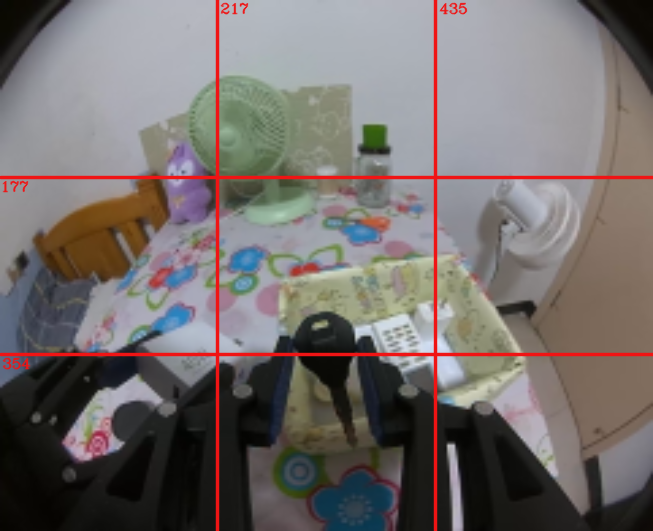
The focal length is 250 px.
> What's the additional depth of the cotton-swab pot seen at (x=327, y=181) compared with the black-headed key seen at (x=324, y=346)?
45cm
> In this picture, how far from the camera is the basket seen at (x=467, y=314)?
23cm
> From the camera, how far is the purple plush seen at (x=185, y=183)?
52cm
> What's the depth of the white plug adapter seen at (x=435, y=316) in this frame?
25cm
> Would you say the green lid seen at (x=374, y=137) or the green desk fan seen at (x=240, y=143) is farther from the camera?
the green lid
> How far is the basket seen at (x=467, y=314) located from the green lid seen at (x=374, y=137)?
39cm
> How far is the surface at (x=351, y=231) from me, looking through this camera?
48cm
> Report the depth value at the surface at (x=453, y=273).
25cm
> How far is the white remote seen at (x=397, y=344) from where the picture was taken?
26cm
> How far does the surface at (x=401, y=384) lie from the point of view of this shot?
8cm
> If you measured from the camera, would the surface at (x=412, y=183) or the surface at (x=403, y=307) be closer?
the surface at (x=403, y=307)
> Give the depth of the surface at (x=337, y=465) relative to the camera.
19cm
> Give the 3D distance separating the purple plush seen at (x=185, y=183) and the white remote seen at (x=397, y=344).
58cm
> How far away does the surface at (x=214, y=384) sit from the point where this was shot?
11cm
